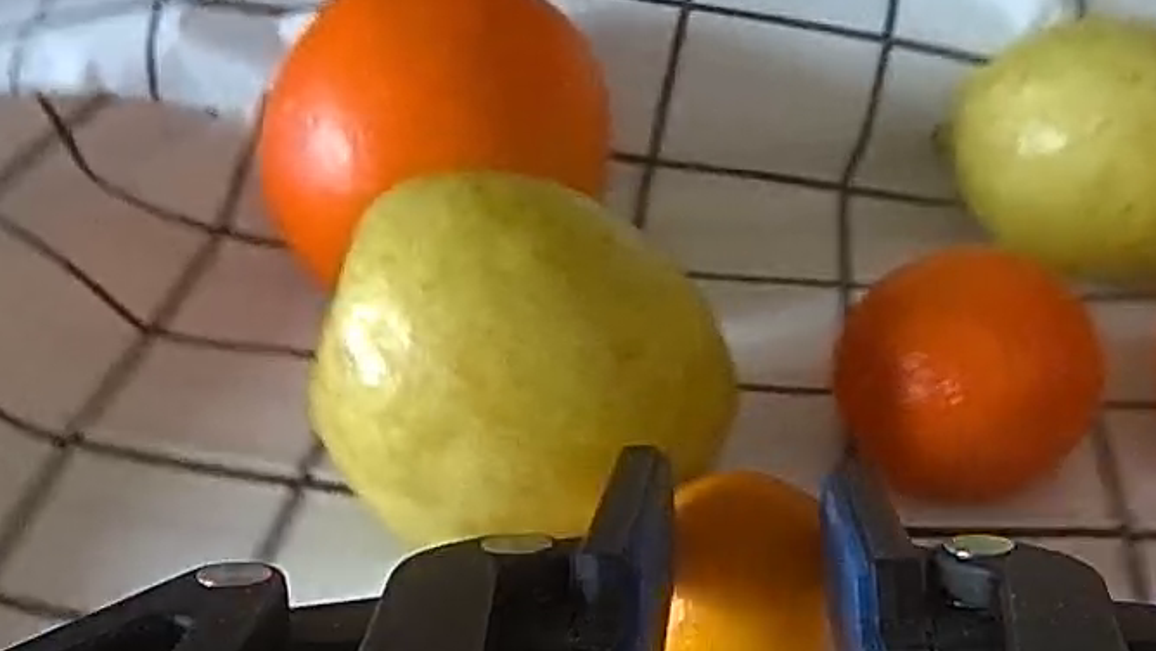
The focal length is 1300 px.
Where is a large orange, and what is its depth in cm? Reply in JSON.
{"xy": [433, 109], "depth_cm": 23.1}
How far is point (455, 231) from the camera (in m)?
0.181
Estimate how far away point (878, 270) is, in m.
0.287
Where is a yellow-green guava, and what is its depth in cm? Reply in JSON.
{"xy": [520, 360], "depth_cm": 17.5}
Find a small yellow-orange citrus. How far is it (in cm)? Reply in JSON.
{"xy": [744, 612], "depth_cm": 16.9}
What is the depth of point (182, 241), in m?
0.276
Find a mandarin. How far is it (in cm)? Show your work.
Position in the image: (969, 395)
Edges: (850, 436), (1090, 316)
Span in pixels = sqrt((1090 - 850)^2 + (436 - 316)^2) = 268 px
Physical span ≈ 4.6 cm
Distance from the camera = focal length * physical span / span in pixels = 1300 * 4.6 / 268 = 22.3 cm
